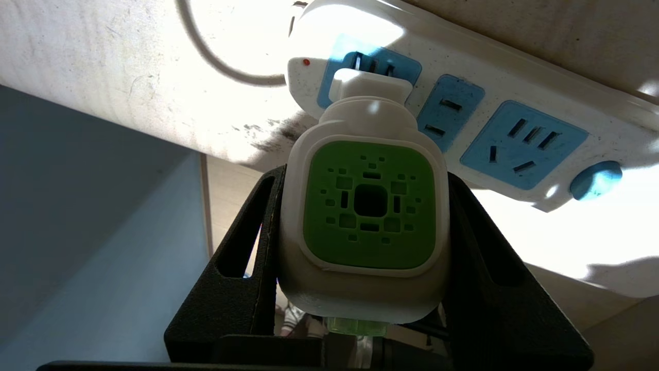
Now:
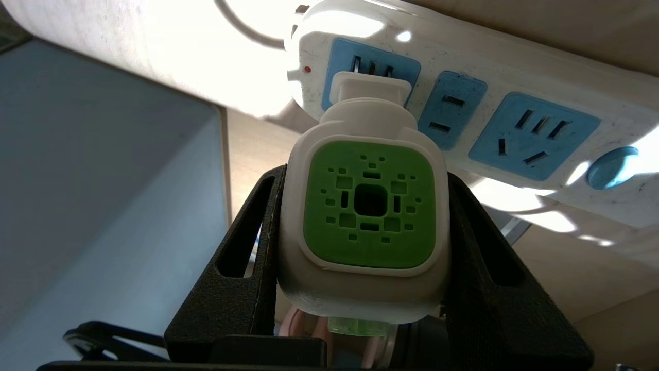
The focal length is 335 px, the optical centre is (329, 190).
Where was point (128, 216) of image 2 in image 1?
[102, 255]
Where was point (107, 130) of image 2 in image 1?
[83, 168]
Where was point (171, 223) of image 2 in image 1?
[148, 260]
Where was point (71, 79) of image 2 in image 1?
[47, 118]
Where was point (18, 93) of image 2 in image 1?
out of view
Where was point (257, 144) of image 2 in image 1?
[237, 178]
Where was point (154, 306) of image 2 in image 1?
[130, 349]
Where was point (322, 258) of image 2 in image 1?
moved
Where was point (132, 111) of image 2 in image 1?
[110, 148]
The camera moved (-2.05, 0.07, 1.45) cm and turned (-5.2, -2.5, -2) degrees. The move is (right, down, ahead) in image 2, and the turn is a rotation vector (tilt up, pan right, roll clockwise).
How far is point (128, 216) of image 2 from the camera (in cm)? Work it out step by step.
Match in image 1: (102, 255)
Lens distortion: small
Corrected for the turn = (102, 255) rotated by (5.2, 2.5, 2) degrees = (124, 215)
Disparity in x = 124 - 128 = -4 px, too small to triangulate
Estimated depth ≈ 93.4 cm
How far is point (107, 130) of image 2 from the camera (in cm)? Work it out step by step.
Match in image 1: (83, 168)
Lens distortion: small
Corrected for the turn = (83, 168) rotated by (5.2, 2.5, 2) degrees = (104, 130)
Disparity in x = 104 - 107 = -3 px, too small to triangulate
Estimated depth ≈ 103.6 cm
